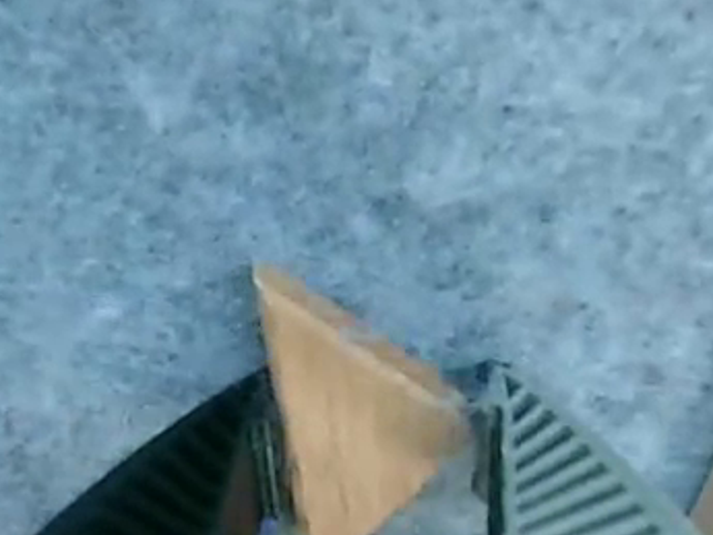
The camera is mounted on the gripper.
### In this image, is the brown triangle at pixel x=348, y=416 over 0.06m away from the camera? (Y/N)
Y.

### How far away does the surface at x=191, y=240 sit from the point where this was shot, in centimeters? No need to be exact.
10cm.

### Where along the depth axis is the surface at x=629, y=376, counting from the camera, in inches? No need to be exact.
4in.

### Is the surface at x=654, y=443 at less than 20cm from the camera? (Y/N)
Y.

